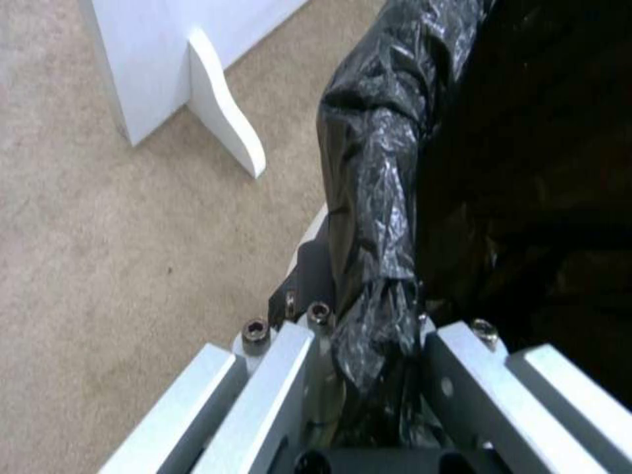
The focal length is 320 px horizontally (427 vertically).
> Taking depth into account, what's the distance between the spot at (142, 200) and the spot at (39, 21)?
27.5 centimetres
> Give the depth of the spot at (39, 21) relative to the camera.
47.7 centimetres
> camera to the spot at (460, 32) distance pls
11.7 centimetres
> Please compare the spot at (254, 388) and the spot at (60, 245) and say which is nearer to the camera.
the spot at (254, 388)
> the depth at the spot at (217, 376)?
7.6 centimetres
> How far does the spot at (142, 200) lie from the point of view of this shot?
43.4 centimetres
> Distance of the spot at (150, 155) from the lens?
45.8 centimetres
